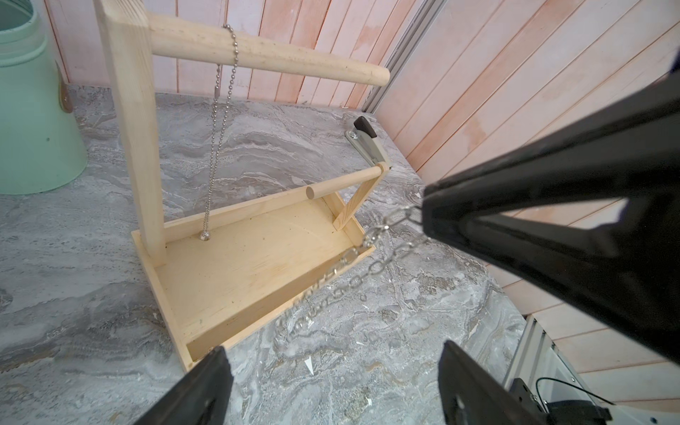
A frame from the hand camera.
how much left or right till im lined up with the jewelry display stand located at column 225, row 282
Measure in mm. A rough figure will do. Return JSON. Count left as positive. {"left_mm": 137}
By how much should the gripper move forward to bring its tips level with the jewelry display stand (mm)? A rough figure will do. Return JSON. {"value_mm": 172}
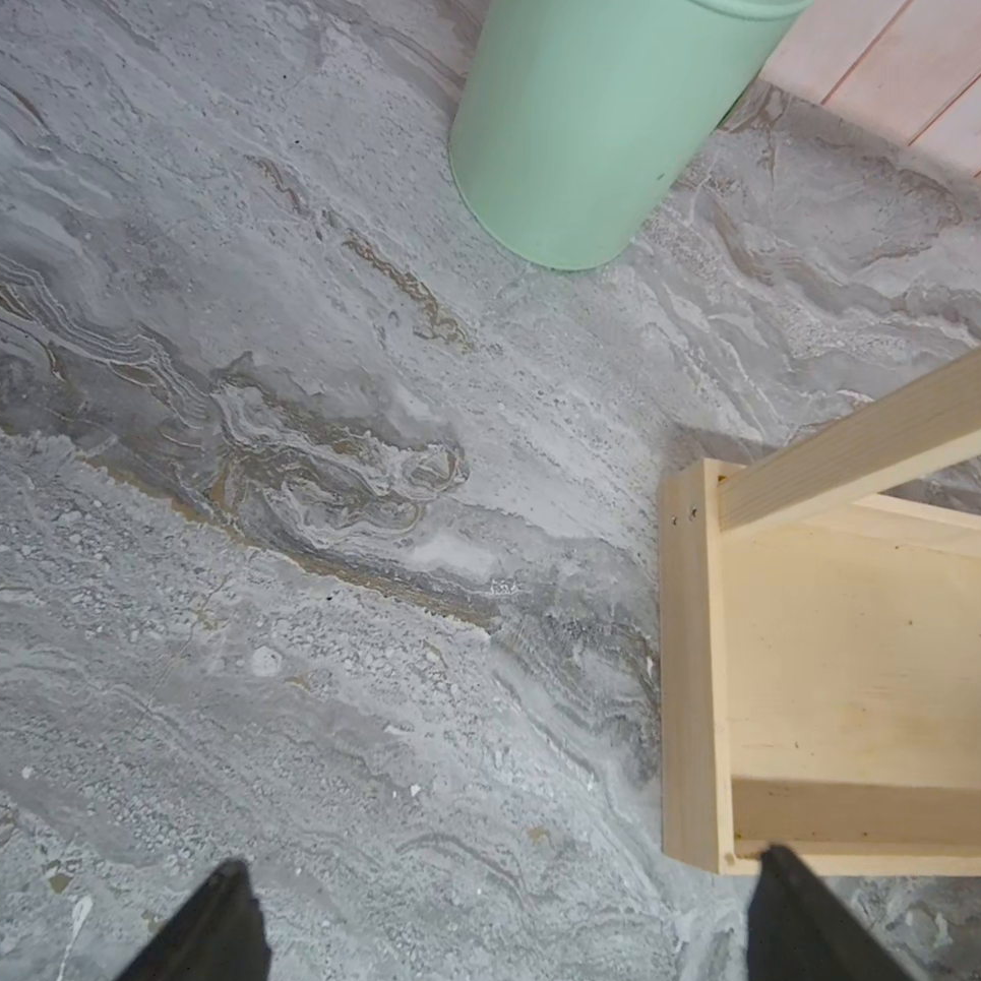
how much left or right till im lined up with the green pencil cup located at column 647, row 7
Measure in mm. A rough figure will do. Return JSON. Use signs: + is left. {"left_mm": -44}
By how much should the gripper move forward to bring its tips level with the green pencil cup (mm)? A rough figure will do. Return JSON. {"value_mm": 188}
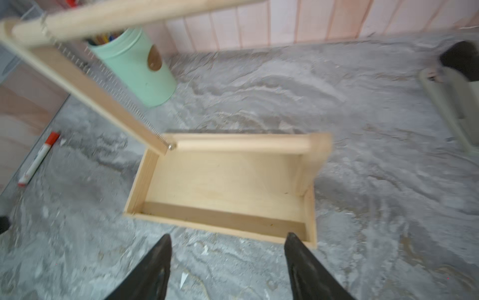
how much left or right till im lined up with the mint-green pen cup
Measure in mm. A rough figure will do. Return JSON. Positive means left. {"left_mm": 202}
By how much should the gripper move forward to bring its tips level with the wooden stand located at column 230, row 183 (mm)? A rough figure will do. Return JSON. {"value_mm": 183}
